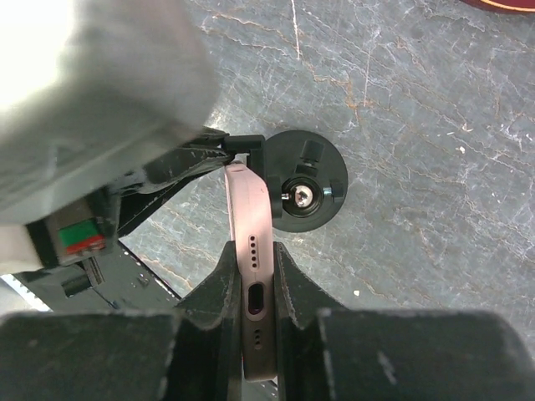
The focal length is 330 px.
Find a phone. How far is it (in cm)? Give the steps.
Position in the image: (247, 195)
Edge pixels: (240, 272), (273, 269)
Size in the image = √((273 - 240)² + (272 - 269)²) = 33 px
Actual size ≈ 1.1 cm
Distance = focal length × actual size / size in the image = 330 × 1.1 / 33 = 11.0 cm
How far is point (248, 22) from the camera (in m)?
0.353
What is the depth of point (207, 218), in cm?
37.6
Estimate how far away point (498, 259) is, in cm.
38.1
